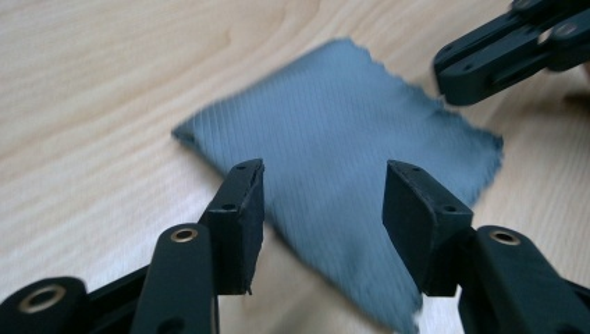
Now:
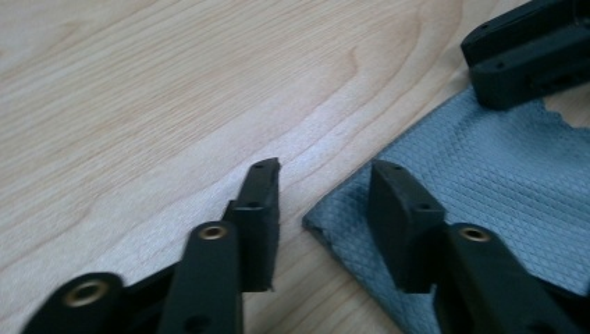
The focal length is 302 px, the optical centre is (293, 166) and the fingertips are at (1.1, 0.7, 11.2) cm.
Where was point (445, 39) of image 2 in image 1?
[304, 22]
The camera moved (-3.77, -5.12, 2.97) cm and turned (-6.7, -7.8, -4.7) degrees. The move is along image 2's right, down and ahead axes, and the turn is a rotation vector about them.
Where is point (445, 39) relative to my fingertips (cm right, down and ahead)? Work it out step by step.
In image 1: (304, 22)
Lens distortion: small
With the camera's turn undone = (304, 22) rotated by (6.7, 7.8, 4.7) degrees = (362, -24)
Shift in x = 362 - 445 = -83 px
Pixels from centre = 362 - 293 = 69 px
Depth = (focal length * move right - pixels from centre * move ahead) / shift = (302 * (-3.77) - 69 * 2.97) / (-83) = (-1138.54 - 204.93) / (-83) = -1343.47 / (-83) = 16.2 cm
Right of the camera = (x - centre x) * depth / focal length = (445 - 293) * 16.2 / 302 = 8.2 cm
Down from the camera = (y - centre y) * depth / focal length = (39 - 166) * 16.2 / 302 = -6.8 cm
From the fingertips = (right, down, depth) - fingertips = (8.2, -6.8, 16.2) - (1.1, 0.7, 11.2) = (7.1, -7.5, 5.0) cm
Is that point where the fingertips would close? no
